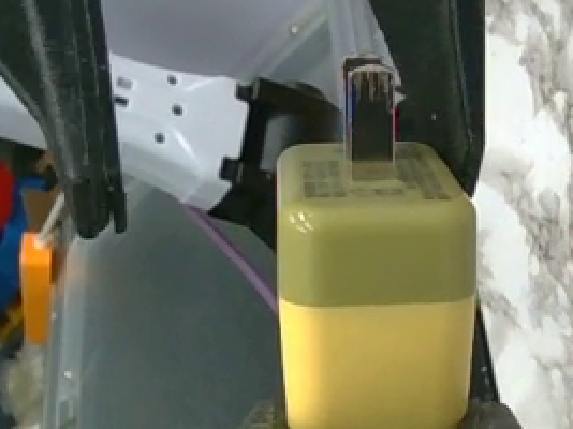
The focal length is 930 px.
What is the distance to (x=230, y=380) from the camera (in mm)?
743

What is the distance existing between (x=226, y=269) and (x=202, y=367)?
0.09 metres

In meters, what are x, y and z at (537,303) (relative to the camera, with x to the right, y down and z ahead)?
(0.141, 0.050, 0.508)

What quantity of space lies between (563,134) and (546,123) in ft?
0.06

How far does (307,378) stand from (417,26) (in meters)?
0.07

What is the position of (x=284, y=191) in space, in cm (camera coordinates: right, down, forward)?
(0.0, -0.3, 12.9)

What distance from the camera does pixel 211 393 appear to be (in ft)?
2.50

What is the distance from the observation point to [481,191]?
0.58 meters

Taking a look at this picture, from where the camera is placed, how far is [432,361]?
0.405 ft

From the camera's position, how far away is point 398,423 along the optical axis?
0.410 feet

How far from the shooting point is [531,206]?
1.768 feet

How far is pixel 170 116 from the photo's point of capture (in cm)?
51.9

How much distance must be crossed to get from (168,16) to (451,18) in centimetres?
72.0

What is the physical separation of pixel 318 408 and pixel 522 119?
18.74 inches

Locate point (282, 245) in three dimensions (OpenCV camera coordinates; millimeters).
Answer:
(0, 4, 126)

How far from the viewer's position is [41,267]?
1.11 metres

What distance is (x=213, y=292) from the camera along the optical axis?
81.3 cm
